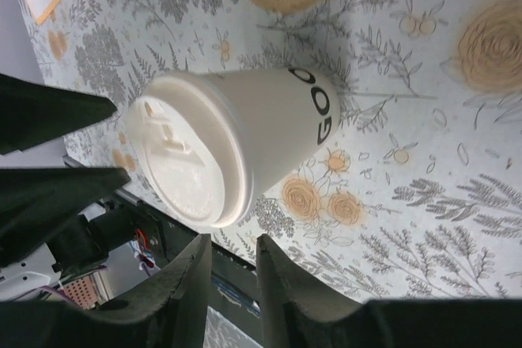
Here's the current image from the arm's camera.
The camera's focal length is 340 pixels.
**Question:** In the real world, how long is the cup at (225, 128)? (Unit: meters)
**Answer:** 0.112

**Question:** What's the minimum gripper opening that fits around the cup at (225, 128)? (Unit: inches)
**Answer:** 3.0

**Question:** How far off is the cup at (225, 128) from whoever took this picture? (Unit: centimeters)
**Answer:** 15.7

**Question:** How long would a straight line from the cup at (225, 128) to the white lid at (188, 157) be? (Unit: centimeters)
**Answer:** 3.1

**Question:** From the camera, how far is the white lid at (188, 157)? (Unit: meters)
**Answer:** 0.178

